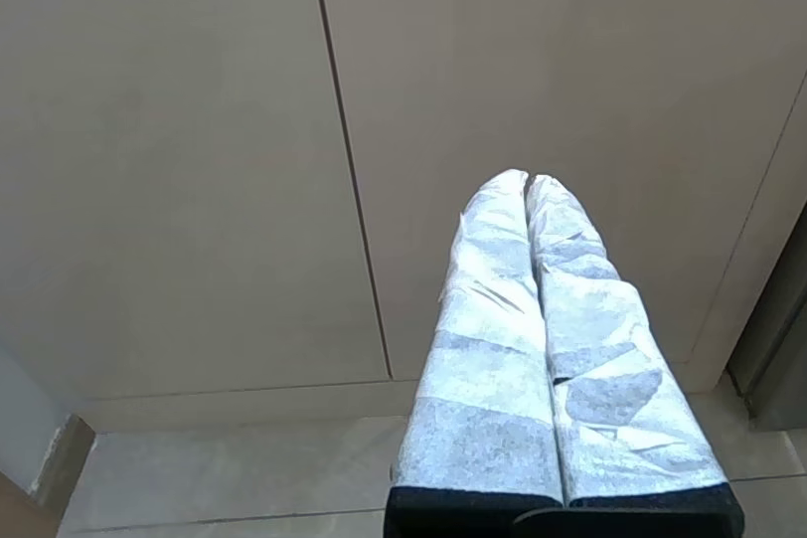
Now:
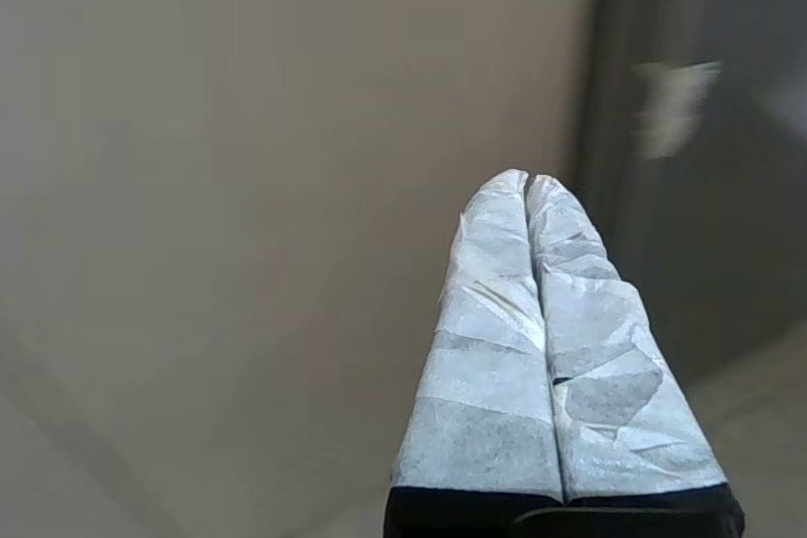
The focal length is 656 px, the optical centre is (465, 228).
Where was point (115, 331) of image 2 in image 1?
[440, 151]
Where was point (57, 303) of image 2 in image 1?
[416, 112]
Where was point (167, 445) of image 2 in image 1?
[428, 266]
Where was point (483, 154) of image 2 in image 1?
[772, 96]
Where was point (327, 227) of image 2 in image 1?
[621, 119]
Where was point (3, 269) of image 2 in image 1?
[399, 71]
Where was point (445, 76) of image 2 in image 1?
[769, 11]
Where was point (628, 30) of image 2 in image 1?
out of view
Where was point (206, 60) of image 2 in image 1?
out of view
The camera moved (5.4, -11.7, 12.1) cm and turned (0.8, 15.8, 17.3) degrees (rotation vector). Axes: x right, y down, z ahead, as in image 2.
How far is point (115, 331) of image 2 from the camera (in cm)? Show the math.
Match in image 1: (440, 151)
Lens distortion: small
Corrected for the turn = (440, 151) rotated by (-0.8, -15.8, -17.3) degrees = (233, 196)
Shift in y = 196 - 331 = -135 px
Pixels from centre = 196 - 228 = -32 px
Depth = (focal length * move down - pixels from centre * move ahead) / shift = (656 * (-11.7) - (-32) * 12.1) / (-135) = (-7675.2 - (-387.2)) / (-135) = -7288 / (-135) = 54.0 cm
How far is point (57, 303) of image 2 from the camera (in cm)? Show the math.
Match in image 1: (416, 112)
Lens distortion: small
Corrected for the turn = (416, 112) rotated by (-0.8, -15.8, -17.3) degrees = (194, 163)
Shift in y = 163 - 303 = -140 px
Pixels from centre = 163 - 228 = -65 px
Depth = (focal length * move down - pixels from centre * move ahead) / shift = (656 * (-11.7) - (-65) * 12.1) / (-140) = (-7675.2 - (-786.5)) / (-140) = -6888.7 / (-140) = 49.2 cm
